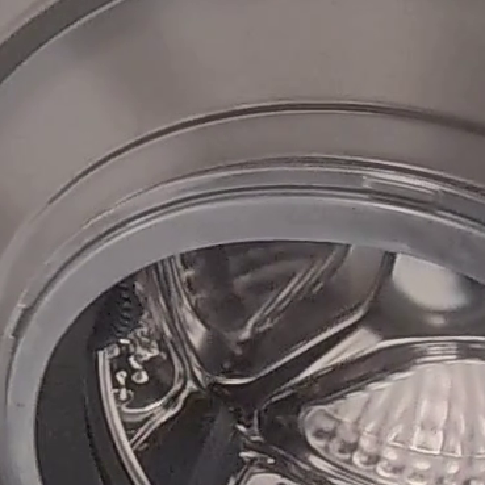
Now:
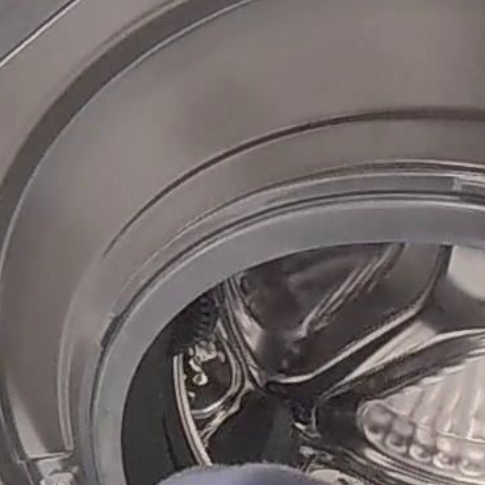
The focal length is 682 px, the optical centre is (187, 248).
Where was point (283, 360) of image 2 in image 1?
[225, 361]
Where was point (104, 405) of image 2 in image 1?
[17, 397]
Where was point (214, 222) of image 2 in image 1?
[123, 213]
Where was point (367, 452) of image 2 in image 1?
[310, 458]
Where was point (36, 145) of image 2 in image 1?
out of view
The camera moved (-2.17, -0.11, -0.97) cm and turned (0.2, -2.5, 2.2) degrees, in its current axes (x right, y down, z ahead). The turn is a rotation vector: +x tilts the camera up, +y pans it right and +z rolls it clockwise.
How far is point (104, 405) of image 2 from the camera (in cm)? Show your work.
Match in image 1: (17, 397)
Lens distortion: too large to triangulate
Depth ≈ 30.8 cm
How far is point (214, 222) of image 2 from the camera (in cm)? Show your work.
Match in image 1: (123, 213)
Lens distortion: small
With the camera's turn undone = (123, 213) rotated by (-0.2, 2.5, -2.2) degrees = (152, 217)
Shift in x = 152 − 214 = -62 px
Pixels from centre = 152 − 187 = -35 px
Depth = (focal length × move right − pixels from centre × move ahead) ÷ shift = (682 × (-2.17) − (-35) × (-0.97)) ÷ (-62) = (-1479.94 − 33.95) ÷ (-62) = -1513.89 ÷ (-62) = 24.4 cm
